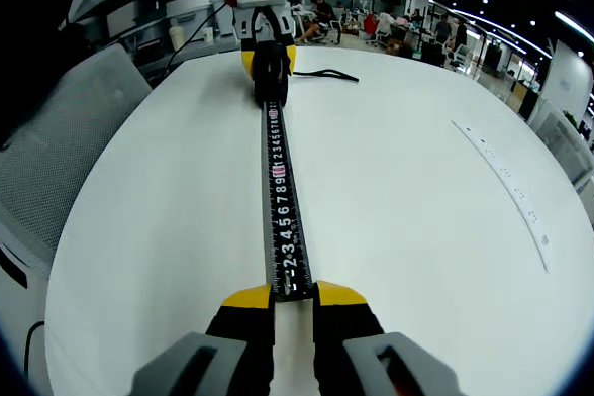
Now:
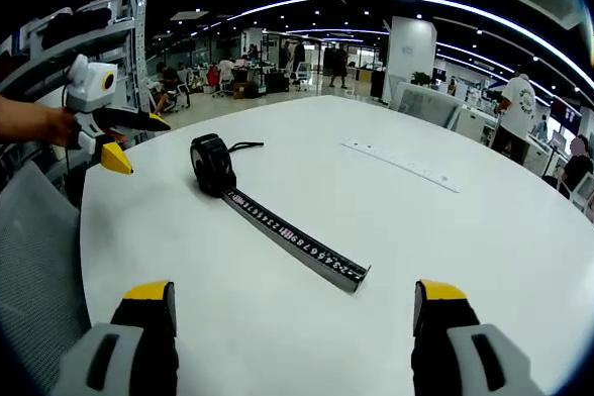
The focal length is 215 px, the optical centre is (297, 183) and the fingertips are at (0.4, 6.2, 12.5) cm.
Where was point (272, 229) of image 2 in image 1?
[269, 157]
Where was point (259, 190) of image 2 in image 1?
[316, 119]
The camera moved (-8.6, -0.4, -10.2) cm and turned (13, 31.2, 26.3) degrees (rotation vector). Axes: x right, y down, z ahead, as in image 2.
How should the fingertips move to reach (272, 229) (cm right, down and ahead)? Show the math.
Same point in image 1: (269, 157)
Lens distortion: small
With the camera's turn undone = (269, 157) rotated by (-13, -31.2, -26.3) degrees = (130, 257)
Disparity in x = 130 - 272 = -142 px
Pixels from centre = 130 - 297 = -167 px
Depth = (focal length * move right - pixels from centre * move ahead) / disparity = (215 * (-8.6) - (-167) * (-10.2)) / (-142) = (-1849 - 1703.4) / (-142) = -3552.4 / (-142) = 25.0 cm
Right of the camera: about -2.9 cm
Down from the camera: about 5.5 cm
From the fingertips = (right, down, depth) - fingertips = (-2.9, 5.5, 25.0) - (0.4, 6.2, 12.5) = (-3.3, -0.7, 12.5) cm
Between the fingers? no
